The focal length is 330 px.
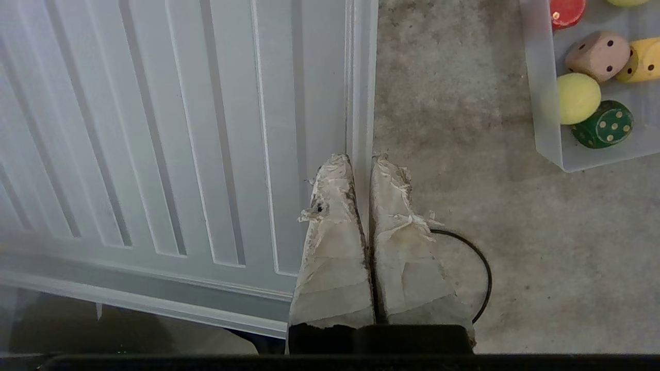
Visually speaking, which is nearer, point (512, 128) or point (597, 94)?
point (597, 94)

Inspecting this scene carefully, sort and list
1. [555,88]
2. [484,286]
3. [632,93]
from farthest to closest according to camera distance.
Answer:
[484,286] > [632,93] > [555,88]

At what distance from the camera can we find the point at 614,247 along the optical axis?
1.730ft

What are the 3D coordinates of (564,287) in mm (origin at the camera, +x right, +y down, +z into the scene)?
(387, 163, 551)

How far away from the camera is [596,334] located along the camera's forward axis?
1.877 feet

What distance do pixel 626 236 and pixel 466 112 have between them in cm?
32.9

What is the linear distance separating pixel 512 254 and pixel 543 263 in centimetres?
5.4

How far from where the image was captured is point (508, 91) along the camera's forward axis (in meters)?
0.470

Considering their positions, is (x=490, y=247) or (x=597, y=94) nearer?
(x=597, y=94)

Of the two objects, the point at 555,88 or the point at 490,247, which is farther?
the point at 490,247

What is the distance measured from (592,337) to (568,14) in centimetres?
52.6

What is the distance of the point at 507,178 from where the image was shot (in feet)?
1.654

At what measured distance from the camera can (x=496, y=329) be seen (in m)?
0.581

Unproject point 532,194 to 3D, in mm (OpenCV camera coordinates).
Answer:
(308, 8, 509)

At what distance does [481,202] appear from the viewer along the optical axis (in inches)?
20.36

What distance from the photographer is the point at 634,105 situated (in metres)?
0.453

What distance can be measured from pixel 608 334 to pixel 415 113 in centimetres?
51.2

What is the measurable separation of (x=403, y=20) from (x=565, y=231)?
0.409 meters

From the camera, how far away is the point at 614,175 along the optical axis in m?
0.498

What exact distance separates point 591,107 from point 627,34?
0.122 m

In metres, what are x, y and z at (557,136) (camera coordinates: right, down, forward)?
(0.284, -0.067, 0.418)

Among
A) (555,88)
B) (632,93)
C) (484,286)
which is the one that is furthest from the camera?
(484,286)

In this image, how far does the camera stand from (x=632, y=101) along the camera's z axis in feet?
1.489
